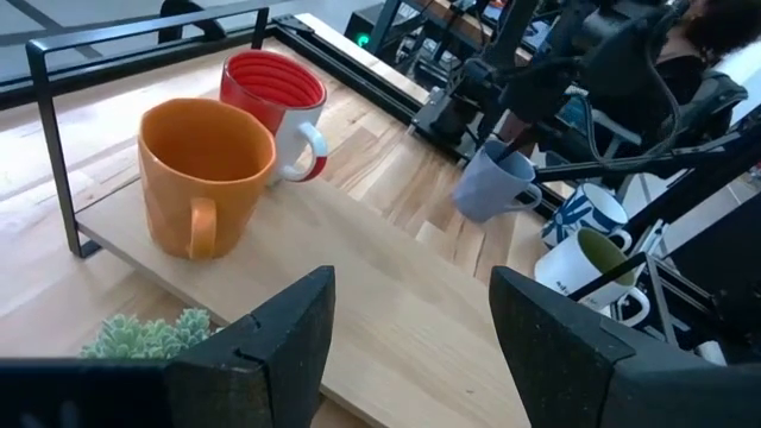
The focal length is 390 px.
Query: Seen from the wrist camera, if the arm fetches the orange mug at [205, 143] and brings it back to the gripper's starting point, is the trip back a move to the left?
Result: no
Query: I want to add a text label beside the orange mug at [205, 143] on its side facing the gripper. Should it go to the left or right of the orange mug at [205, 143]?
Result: right
